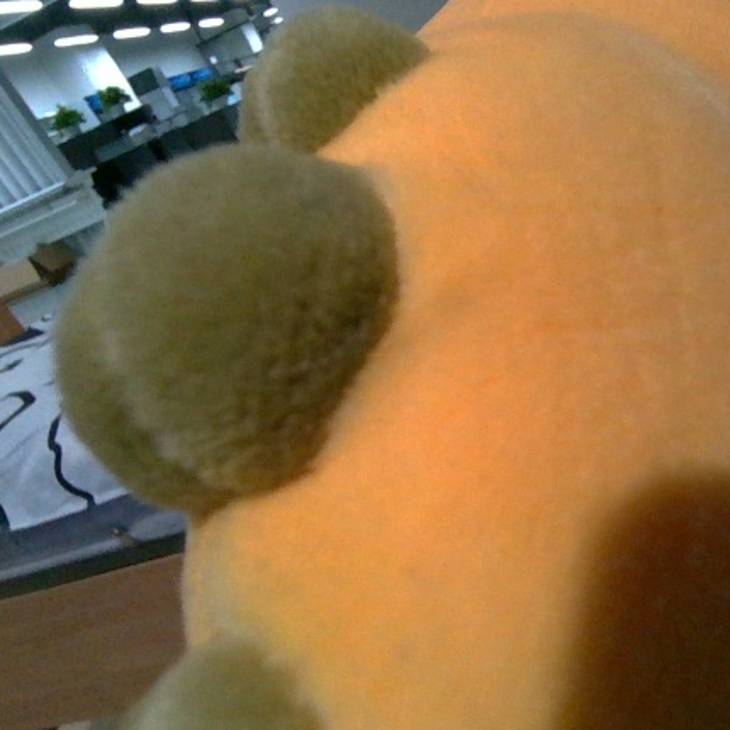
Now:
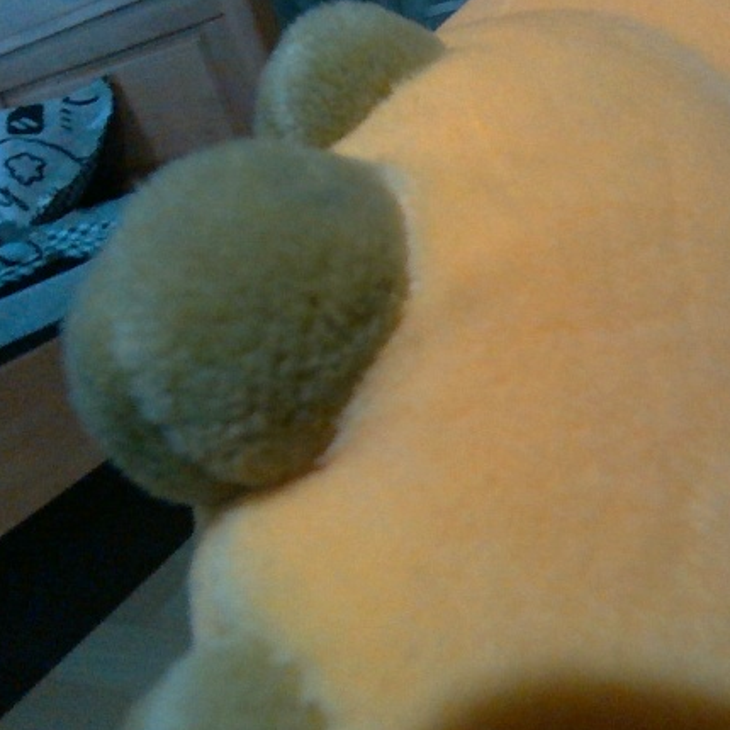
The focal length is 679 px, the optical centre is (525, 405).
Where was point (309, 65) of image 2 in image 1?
moved
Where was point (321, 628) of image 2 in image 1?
moved
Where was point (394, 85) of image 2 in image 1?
moved
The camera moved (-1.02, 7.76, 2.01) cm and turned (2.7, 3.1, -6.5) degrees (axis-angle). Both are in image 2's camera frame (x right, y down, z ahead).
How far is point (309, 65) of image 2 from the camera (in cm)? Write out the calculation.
Match in image 1: it moved, so can't triangulate
Depth ≈ 7.4 cm
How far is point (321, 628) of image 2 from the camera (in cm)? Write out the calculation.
Match in image 1: it moved, so can't triangulate
Depth ≈ 5.1 cm
